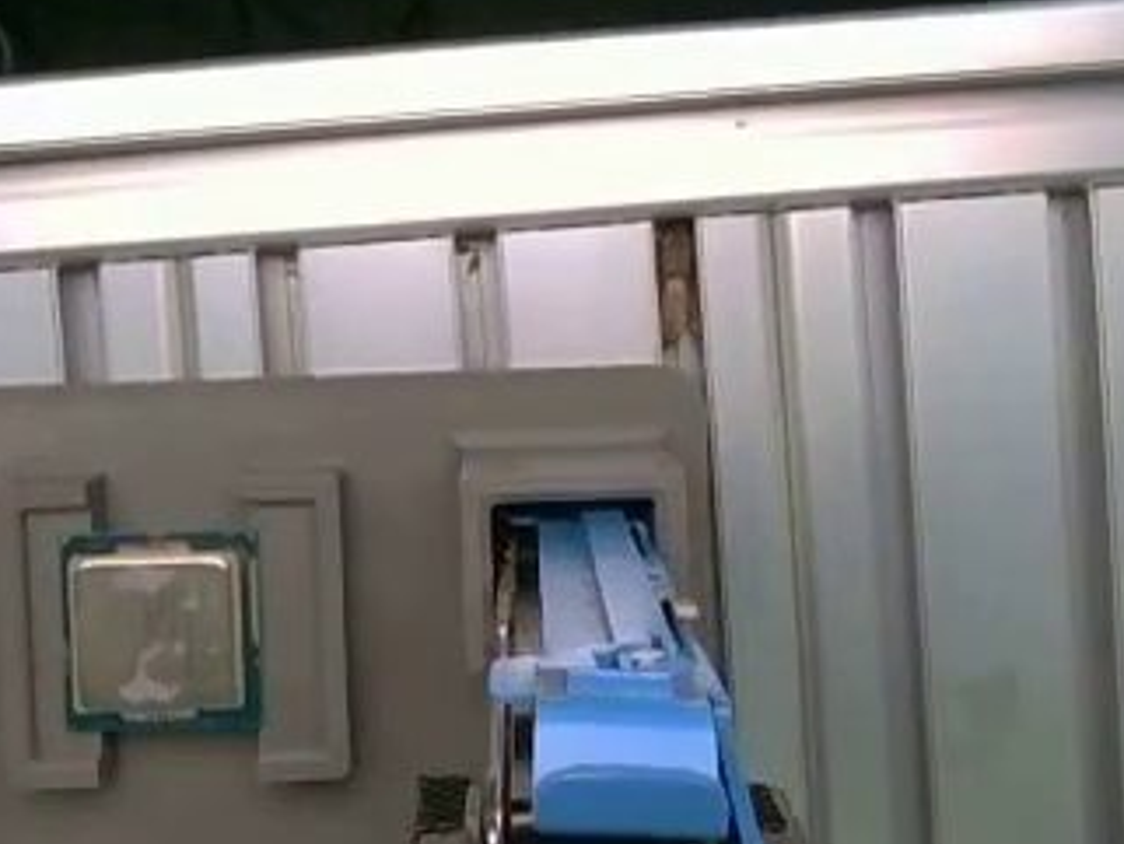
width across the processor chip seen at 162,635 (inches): 1.3
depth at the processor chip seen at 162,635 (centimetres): 25.5
